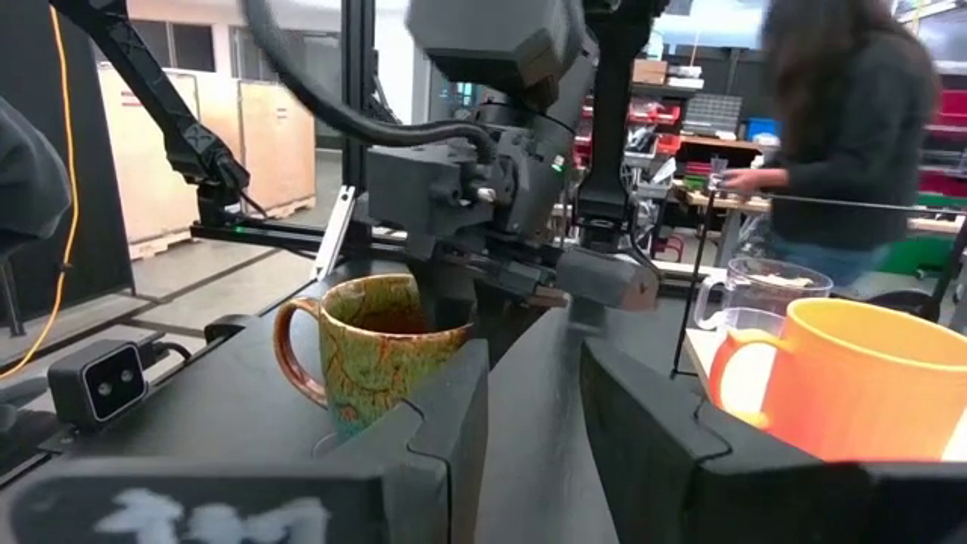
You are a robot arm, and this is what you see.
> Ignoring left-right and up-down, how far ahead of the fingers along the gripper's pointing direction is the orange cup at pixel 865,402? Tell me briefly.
The orange cup at pixel 865,402: 4.2 inches.
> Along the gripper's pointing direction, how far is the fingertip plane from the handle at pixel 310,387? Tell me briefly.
7.4 inches or so.
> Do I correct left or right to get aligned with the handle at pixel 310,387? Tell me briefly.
left
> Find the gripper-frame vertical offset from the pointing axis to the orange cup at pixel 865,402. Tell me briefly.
It's 3.5 inches down in the gripper's frame.
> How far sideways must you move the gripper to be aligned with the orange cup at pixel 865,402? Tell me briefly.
Estimate: 7.0 inches right.
